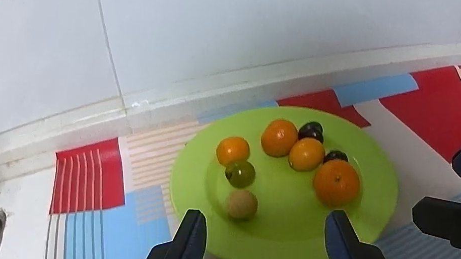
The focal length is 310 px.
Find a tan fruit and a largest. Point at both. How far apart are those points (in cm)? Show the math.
Tan fruit: pixel (242, 205), depth: about 25.6 cm
Largest: pixel (336, 183), depth: about 25.7 cm
Offset in the image plane: about 8.2 cm
Depth offset = 25.7 - 25.6 = 0.1 cm
Straight-line distance = sqrt(offset in the image plane^2 + depth offset^2) = sqrt(8.2^2 + 0.1^2) = 8.2 cm
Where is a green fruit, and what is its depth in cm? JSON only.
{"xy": [240, 174], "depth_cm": 28.6}
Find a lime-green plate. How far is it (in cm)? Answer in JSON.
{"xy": [294, 243], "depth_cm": 23.7}
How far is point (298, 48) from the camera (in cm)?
39.2
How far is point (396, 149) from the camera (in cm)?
34.5
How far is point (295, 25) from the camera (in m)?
0.370
